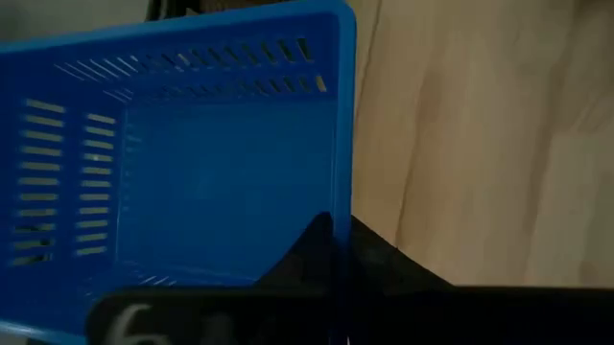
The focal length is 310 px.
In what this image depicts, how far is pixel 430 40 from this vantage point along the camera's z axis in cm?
36.5

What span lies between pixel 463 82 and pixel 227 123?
0.286m

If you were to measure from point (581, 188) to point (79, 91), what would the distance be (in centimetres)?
43.9

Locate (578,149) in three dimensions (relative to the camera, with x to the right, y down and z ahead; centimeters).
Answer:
(27.5, -2.7, 31.4)

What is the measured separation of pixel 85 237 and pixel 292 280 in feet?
0.646

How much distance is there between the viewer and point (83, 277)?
190mm

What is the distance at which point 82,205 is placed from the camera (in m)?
0.198

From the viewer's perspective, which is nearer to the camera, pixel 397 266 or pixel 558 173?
pixel 397 266

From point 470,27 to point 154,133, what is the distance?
0.352 m

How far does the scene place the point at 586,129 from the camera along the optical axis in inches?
12.31

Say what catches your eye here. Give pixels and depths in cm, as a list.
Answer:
- blue basket (192,182): 19.7 cm

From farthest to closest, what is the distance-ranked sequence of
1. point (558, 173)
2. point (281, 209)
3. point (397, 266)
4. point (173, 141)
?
point (558, 173), point (173, 141), point (281, 209), point (397, 266)

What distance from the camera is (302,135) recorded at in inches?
6.99

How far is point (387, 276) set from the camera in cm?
6.4

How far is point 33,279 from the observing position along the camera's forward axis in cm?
17.5

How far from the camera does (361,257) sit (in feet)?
0.242

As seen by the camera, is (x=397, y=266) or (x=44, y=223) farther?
(x=44, y=223)

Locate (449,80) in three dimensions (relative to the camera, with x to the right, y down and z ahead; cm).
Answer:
(16.2, -11.0, 35.6)
